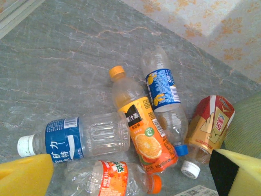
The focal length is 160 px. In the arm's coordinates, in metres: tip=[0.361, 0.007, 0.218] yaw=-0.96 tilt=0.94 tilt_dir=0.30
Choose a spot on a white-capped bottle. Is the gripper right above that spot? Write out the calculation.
White-capped bottle: at (78, 140)
Where the gripper would land: (91, 165)
Error right in the image ≈ -0.022 m
Error up in the image ≈ 0.033 m
Image right, in the arm's axes = (cos(yaw), sin(yaw)) = (cos(-0.96), sin(-0.96)) = (0.574, -0.819)
Image up, in the arm's axes = (-sin(yaw), cos(yaw)) = (0.819, 0.574)
Move = error right × image right + error up × image up = -0.022 × (0.574, -0.819) + 0.033 × (0.819, 0.574) = (0.014, 0.037) m
Goal = tip + move = (0.361, 0.007) + (0.014, 0.037) = (0.375, 0.044) m
Distance to move = √(0.014² + 0.037²) = 0.040 m
Lined up (within 0.02 m)? 0.040 ≥ 0.02, so no
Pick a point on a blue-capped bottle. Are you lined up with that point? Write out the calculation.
Blue-capped bottle: at (165, 95)
Where the gripper would land: (91, 165)
Error right in the image ≈ 0.131 m
Error up in the image ≈ 0.127 m
Image right, in the arm's axes = (cos(yaw), sin(yaw)) = (cos(-0.96), sin(-0.96)) = (0.574, -0.819)
Image up, in the arm's axes = (-sin(yaw), cos(yaw)) = (0.819, 0.574)
Move = error right × image right + error up × image up = 0.131 × (0.574, -0.819) + 0.127 × (0.819, 0.574) = (0.179, -0.034) m
Goal = tip + move = (0.361, 0.007) + (0.179, -0.034) = (0.540, -0.027) m
Distance to move = √(0.179² + (-0.034)²) = 0.182 m
Lined up (within 0.02 m)? 0.182 ≥ 0.02, so no
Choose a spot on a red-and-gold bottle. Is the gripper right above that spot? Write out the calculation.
Red-and-gold bottle: at (209, 124)
Where the gripper would land: (91, 165)
Error right in the image ≈ 0.219 m
Error up in the image ≈ 0.075 m
Image right, in the arm's axes = (cos(yaw), sin(yaw)) = (cos(-0.96), sin(-0.96)) = (0.574, -0.819)
Image up, in the arm's axes = (-sin(yaw), cos(yaw)) = (0.819, 0.574)
Move = error right × image right + error up × image up = 0.219 × (0.574, -0.819) + 0.075 × (0.819, 0.574) = (0.187, -0.136) m
Goal = tip + move = (0.361, 0.007) + (0.187, -0.136) = (0.548, -0.129) m
Distance to move = √(0.187² + (-0.136)²) = 0.231 m
Lined up (within 0.02 m)? 0.231 ≥ 0.02, so no
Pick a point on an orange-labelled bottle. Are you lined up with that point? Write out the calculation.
Orange-labelled bottle: at (117, 179)
Where the gripper would land: (91, 165)
Error right in the image ≈ 0.038 m
Error up in the image ≈ -0.018 m
Image right, in the arm's axes = (cos(yaw), sin(yaw)) = (cos(-0.96), sin(-0.96)) = (0.574, -0.819)
Image up, in the arm's axes = (-sin(yaw), cos(yaw)) = (0.819, 0.574)
Move = error right × image right + error up × image up = 0.038 × (0.574, -0.819) + (-0.018) × (0.819, 0.574) = (0.007, -0.041) m
Goal = tip + move = (0.361, 0.007) + (0.007, -0.041) = (0.368, -0.034) m
Distance to move = √(0.007² + (-0.041)²) = 0.042 m
Lined up (within 0.02 m)? 0.042 ≥ 0.02, so no
